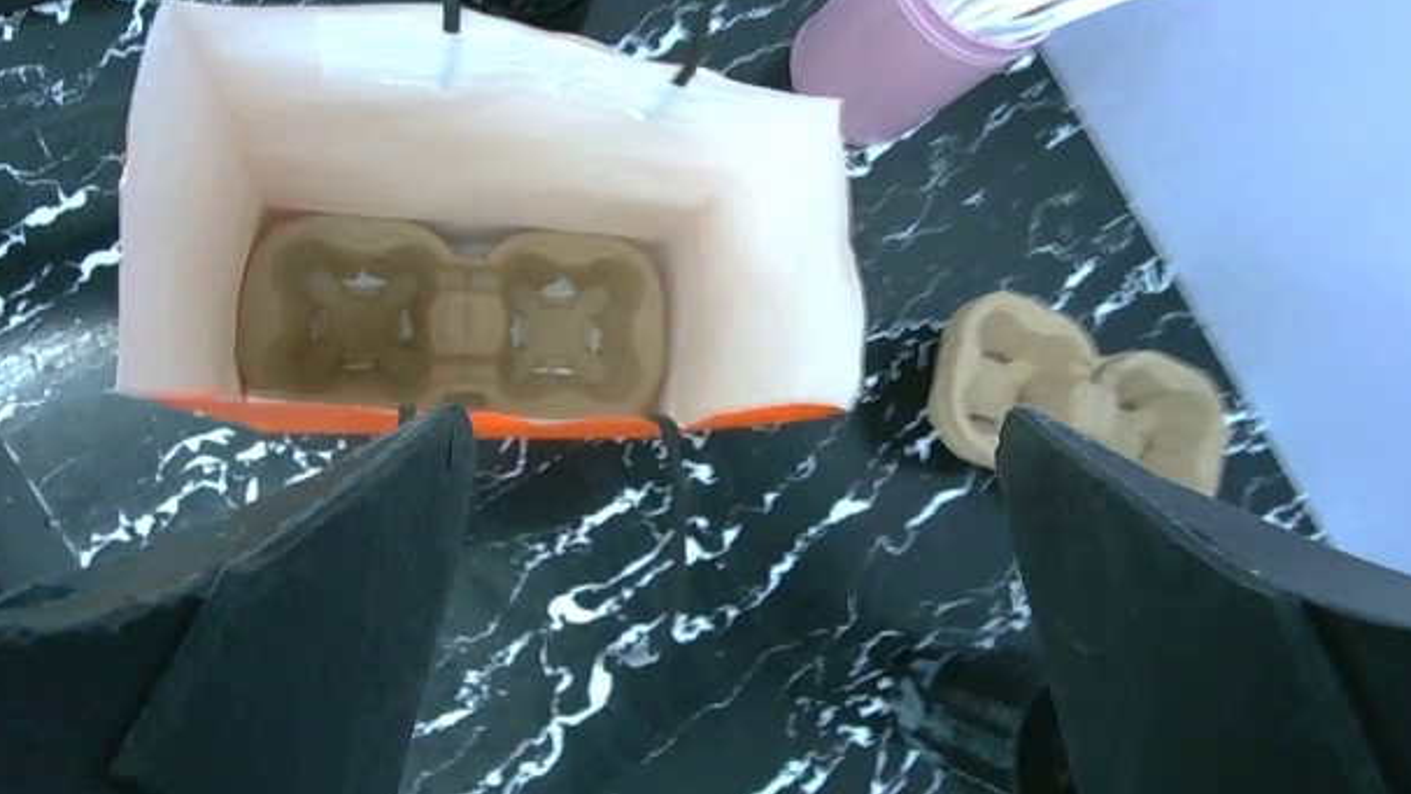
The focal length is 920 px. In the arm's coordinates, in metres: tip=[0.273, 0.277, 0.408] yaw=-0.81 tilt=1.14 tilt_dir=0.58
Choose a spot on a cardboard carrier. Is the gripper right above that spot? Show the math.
Cardboard carrier: at (385, 210)
Going straight down, the gripper lands at: (483, 491)
Error right in the image ≈ -0.062 m
Error up in the image ≈ 0.136 m
Image right, in the arm's axes = (cos(yaw), sin(yaw)) = (cos(-0.81), sin(-0.81)) = (0.689, -0.724)
Image up, in the arm's axes = (-sin(yaw), cos(yaw)) = (0.724, 0.689)
Move = error right · image right + error up · image up = -0.062 · (0.689, -0.724) + 0.136 · (0.724, 0.689) = (0.056, 0.139) m
Goal = tip + move = (0.273, 0.277) + (0.056, 0.139) = (0.329, 0.416) m
Length of the move = √(0.056² + 0.139²) = 0.150 m
Lined up (within 0.02 m)? 0.150 ≥ 0.02, so no
